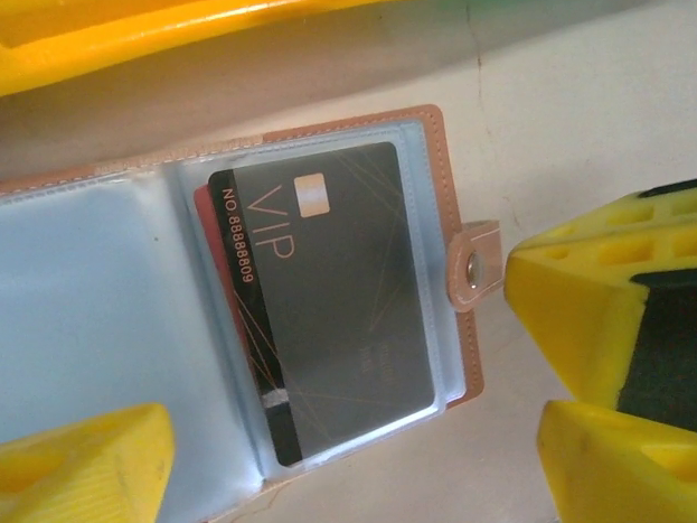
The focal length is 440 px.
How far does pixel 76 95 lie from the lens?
0.341ft

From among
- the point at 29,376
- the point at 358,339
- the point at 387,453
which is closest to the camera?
the point at 29,376

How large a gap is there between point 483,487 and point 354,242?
0.396 ft

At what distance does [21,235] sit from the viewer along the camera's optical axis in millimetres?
98

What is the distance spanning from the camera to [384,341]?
136mm

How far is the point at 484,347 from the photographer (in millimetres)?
166

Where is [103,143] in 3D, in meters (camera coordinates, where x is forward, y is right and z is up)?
(0.107, -0.060, 0.029)

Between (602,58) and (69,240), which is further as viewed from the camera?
(602,58)

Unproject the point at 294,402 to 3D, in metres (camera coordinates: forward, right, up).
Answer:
(0.126, -0.015, -0.041)

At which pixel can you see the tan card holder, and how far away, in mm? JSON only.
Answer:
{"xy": [436, 184], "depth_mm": 143}

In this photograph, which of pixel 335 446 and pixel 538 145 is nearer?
pixel 335 446

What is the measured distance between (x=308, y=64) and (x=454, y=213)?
0.066 metres

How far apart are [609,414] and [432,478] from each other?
100 millimetres

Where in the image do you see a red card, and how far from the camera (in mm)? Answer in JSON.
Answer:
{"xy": [213, 244], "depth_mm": 113}

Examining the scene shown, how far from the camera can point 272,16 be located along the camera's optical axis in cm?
9.1

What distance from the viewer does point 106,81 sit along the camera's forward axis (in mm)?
106

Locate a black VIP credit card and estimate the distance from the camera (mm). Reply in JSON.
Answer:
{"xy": [336, 306], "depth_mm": 127}

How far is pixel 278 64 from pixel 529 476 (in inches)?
7.36

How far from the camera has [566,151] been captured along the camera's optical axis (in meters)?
0.168

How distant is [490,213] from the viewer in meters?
0.158
